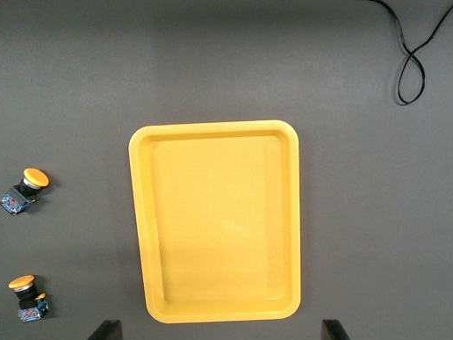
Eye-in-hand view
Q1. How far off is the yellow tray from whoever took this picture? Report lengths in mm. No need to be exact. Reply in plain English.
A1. Relative to the camera, the yellow tray sits at a depth of 581mm.

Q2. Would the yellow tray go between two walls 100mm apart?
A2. no

